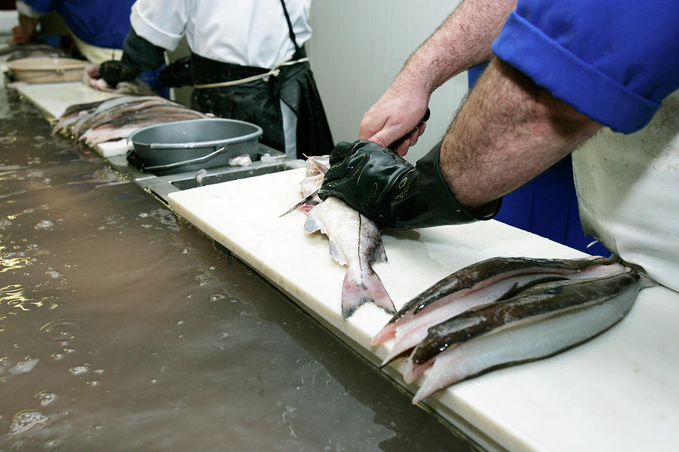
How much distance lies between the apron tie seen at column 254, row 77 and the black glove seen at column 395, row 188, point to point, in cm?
111.7

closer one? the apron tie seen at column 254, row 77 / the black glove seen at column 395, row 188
black glove

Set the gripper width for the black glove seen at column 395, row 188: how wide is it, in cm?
10.6

